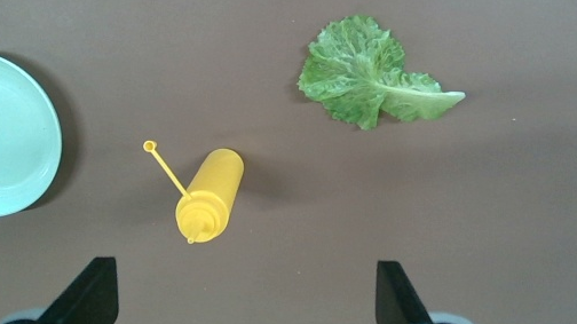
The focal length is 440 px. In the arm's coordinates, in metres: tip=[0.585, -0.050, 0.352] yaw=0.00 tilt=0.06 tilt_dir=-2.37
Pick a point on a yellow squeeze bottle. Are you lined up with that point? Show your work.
Yellow squeeze bottle: at (206, 202)
Where the gripper would land: (280, 112)
Offset right in the image ≈ -0.061 m
Offset up in the image ≈ -0.054 m
Image right, in the arm's axes = (cos(yaw), sin(yaw)) = (cos(0.00), sin(0.00)) = (1.000, 0.000)
Image up, in the arm's axes = (-sin(yaw), cos(yaw)) = (0.000, 1.000)
Move = offset right * image right + offset up * image up = -0.061 * (1.000, 0.000) + (-0.054) * (0.000, 1.000) = (-0.061, -0.054) m
Goal = tip + move = (0.585, -0.050) + (-0.061, -0.054) = (0.524, -0.104) m
Length of the move = sqrt((-0.061)^2 + (-0.054)^2) = 0.081 m
Lined up (within 0.02 m)? 0.081 >= 0.02, so no
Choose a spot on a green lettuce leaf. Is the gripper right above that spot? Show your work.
Green lettuce leaf: at (354, 73)
Where the gripper would land: (280, 112)
Offset right in the image ≈ 0.082 m
Offset up in the image ≈ 0.046 m
Image right, in the arm's axes = (cos(yaw), sin(yaw)) = (cos(0.00), sin(0.00)) = (1.000, 0.000)
Image up, in the arm's axes = (-sin(yaw), cos(yaw)) = (0.000, 1.000)
Move = offset right * image right + offset up * image up = 0.082 * (1.000, 0.000) + 0.046 * (0.000, 1.000) = (0.082, 0.046) m
Goal = tip + move = (0.585, -0.050) + (0.082, 0.046) = (0.667, -0.004) m
Length of the move = sqrt(0.082^2 + 0.046^2) = 0.094 m
Lined up (within 0.02 m)? 0.094 >= 0.02, so no
